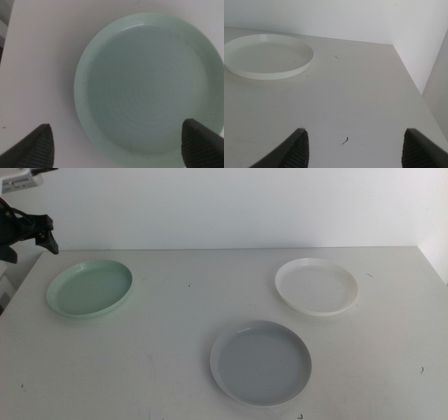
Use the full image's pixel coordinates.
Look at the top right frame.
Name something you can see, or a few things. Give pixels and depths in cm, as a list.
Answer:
- white bowl [265, 56]: 48.9 cm

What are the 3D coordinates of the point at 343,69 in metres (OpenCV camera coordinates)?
(0.016, -0.033, 0.482)

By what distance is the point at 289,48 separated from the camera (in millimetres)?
539

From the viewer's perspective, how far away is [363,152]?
0.290 metres

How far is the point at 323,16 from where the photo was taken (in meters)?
0.594

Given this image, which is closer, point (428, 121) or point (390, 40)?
point (428, 121)

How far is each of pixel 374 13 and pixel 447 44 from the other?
8.89 inches

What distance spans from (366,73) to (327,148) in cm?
22.8

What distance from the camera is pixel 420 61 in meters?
0.668

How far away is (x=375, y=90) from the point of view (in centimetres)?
42.1

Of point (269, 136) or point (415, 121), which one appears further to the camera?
point (415, 121)

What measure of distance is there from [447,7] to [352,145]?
481 millimetres

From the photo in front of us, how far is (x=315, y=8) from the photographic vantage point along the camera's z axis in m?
0.582

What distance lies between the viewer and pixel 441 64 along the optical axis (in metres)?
0.629

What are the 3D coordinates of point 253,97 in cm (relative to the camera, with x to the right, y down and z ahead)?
(-13.6, 2.3, 36.9)

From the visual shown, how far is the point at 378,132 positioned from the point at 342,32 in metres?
0.369

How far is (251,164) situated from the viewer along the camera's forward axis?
0.262 m

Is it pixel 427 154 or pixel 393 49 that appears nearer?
pixel 427 154
